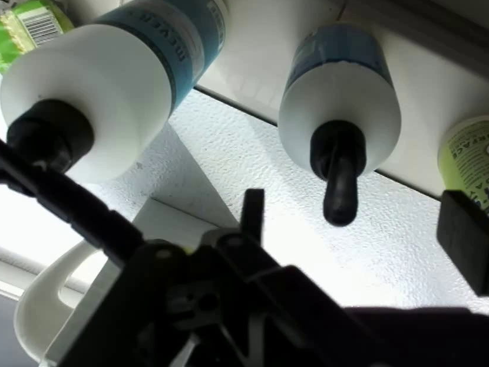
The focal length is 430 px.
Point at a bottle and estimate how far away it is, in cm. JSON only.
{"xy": [92, 91], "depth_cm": 17.2}
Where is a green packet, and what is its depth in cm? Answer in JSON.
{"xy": [14, 32], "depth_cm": 32.5}
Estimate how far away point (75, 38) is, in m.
0.184
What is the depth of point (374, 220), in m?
0.402
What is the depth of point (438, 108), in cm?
33.7
